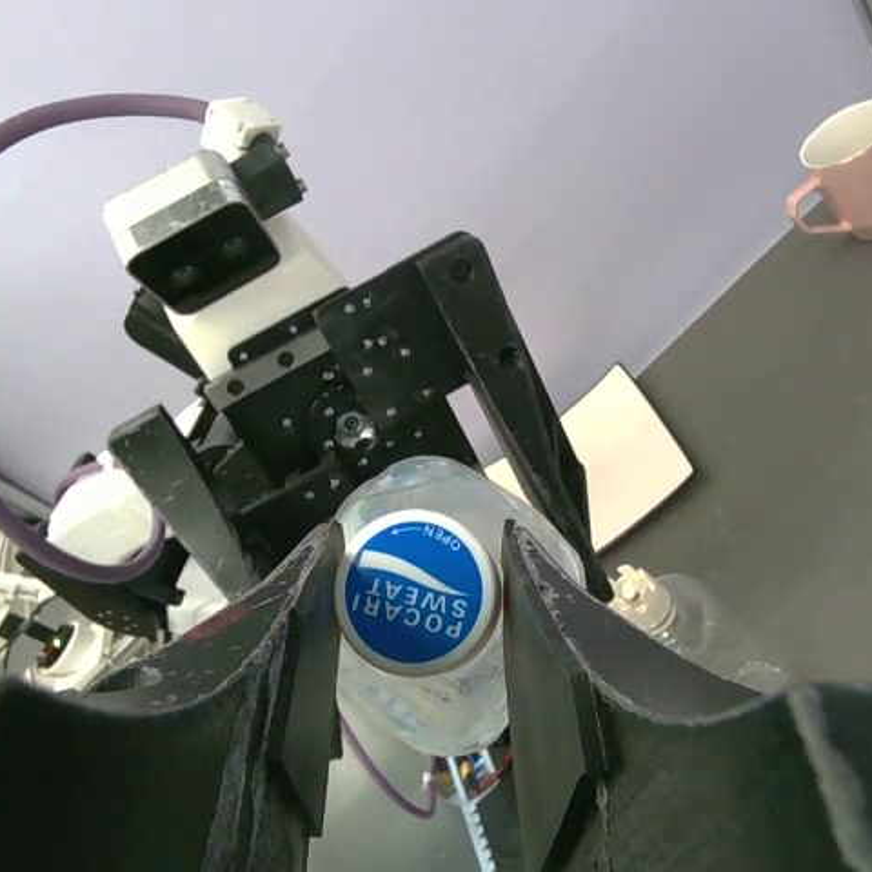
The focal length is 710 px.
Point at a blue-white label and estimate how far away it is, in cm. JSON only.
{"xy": [415, 585], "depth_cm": 12.4}
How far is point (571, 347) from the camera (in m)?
0.858
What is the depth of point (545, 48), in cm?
69.8
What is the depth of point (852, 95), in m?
0.804
